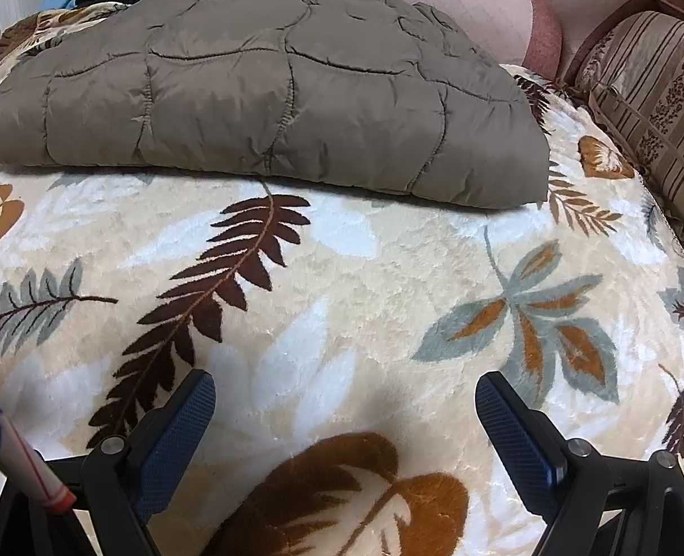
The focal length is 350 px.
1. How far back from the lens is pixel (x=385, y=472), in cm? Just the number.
14.5
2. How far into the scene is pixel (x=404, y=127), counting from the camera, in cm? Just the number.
19.9
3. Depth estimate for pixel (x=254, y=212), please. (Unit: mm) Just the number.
227
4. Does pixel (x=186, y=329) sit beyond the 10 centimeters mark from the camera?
Yep
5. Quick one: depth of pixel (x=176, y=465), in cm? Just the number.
7.8
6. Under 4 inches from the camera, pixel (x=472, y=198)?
Nope
